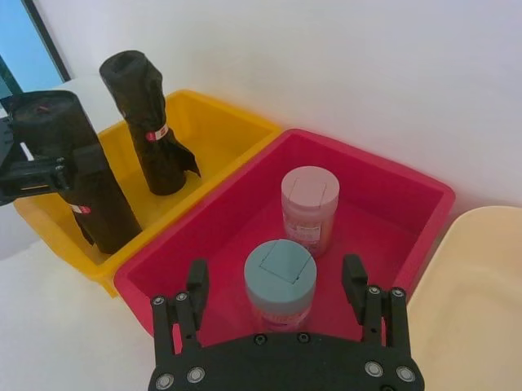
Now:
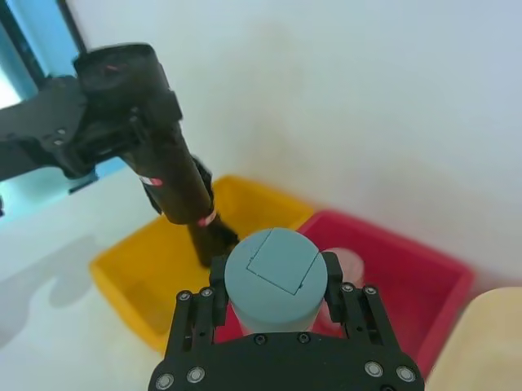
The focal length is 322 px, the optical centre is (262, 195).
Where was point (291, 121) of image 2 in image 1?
[261, 12]
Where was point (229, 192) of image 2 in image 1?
[184, 108]
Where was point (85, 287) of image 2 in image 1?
[8, 216]
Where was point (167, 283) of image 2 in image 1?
hidden
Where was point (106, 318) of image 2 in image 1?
[36, 250]
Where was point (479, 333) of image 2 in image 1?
[454, 254]
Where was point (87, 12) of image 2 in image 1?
out of view
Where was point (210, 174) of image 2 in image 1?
[158, 72]
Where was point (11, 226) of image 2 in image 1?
out of view
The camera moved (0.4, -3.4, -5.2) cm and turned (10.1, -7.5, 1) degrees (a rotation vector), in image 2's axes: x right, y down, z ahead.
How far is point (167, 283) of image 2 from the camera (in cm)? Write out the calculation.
Match in image 1: hidden, so can't triangulate
Depth by eye ≈ 43.0 cm
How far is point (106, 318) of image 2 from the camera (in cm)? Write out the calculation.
Match in image 1: (36, 250)
Lens distortion: small
Without the rotation = (36, 250) rotated by (-10.1, 7.5, -1) degrees = (87, 308)
Parallax in x = 87 - 106 = -19 px
Pixels from centre = 87 - 262 = -175 px
Depth = (focal length * move right - pixels from centre * move ahead) / parallax = (322 * 0.4 - (-175) * (-5.2)) / (-19) = (128.8 - 910) / (-19) = -781.2 / (-19) = 41.1 cm
